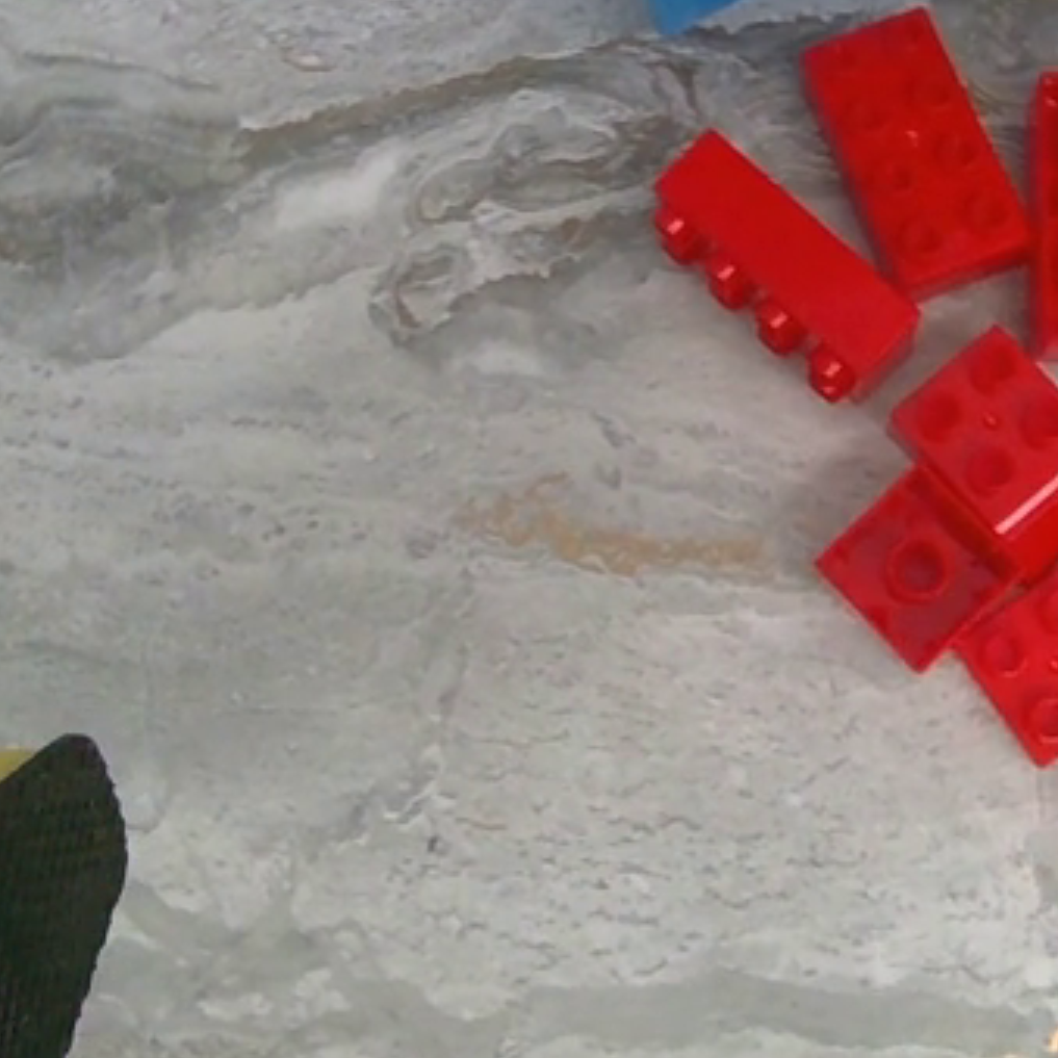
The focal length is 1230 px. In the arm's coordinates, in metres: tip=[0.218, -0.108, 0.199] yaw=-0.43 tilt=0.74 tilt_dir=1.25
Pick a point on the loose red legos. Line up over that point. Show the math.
Loose red legos: pixel (1043, 457)
Going straight down, the gripper lands at: (786, 755)
Gap right in the image ≈ 0.057 m
Gap up in the image ≈ 0.061 m
Image right, in the arm's axes = (cos(yaw), sin(yaw)) = (cos(-0.43), sin(-0.43)) = (0.909, -0.417)
Image up, in the arm's axes = (-sin(yaw), cos(yaw)) = (0.417, 0.909)
Move = gap right × image right + gap up × image up = 0.057 × (0.909, -0.417) + 0.061 × (0.417, 0.909) = (0.077, 0.032) m
New position = tip + move = (0.218, -0.108) + (0.077, 0.032) = (0.295, -0.076) m
Distance to move = √(0.077² + 0.032²) = 0.083 m
Lined up before moving (within 0.02 m)? 0.083 ≥ 0.02, so no
